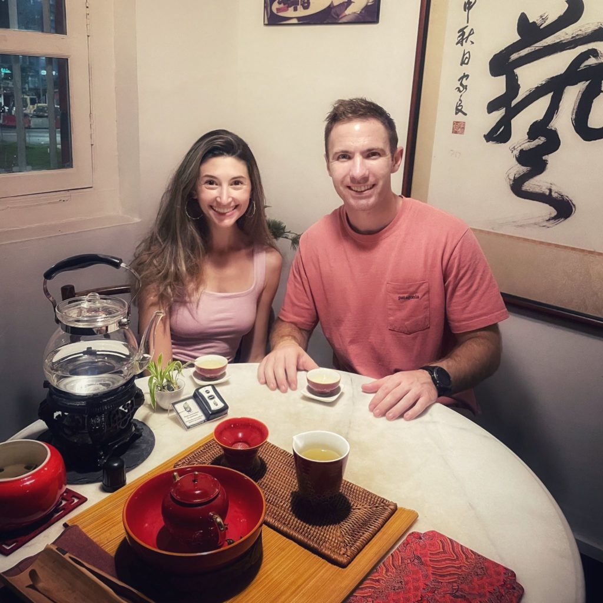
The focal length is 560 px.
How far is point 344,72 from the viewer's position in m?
2.24

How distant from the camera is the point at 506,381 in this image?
205 centimetres

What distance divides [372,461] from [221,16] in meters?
2.06

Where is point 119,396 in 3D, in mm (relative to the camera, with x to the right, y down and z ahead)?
(-357, 187, 1093)

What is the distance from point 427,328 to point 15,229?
1.47 m

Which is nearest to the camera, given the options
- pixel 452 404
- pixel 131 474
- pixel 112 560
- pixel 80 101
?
pixel 112 560

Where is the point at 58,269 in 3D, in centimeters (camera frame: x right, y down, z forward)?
(-54, -7, 123)

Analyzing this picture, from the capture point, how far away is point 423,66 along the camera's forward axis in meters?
1.99

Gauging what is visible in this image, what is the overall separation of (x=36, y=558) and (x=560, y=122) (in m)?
1.76

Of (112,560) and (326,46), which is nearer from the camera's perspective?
(112,560)

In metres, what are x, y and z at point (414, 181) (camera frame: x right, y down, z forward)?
(0.43, -0.45, 2.10)

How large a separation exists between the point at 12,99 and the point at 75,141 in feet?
0.82

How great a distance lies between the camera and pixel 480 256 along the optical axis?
1.72 m

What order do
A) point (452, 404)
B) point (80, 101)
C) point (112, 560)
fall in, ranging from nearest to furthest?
point (112, 560) < point (452, 404) < point (80, 101)

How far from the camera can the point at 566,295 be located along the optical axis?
1838 millimetres

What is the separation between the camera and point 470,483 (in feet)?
3.65

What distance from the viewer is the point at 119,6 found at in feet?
6.95

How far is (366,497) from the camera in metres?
1.03

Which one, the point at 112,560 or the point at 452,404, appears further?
the point at 452,404

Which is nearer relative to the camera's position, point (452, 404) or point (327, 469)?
point (327, 469)

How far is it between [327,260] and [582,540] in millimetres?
1383

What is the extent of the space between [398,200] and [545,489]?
1.01 m

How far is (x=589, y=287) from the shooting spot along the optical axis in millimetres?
1786
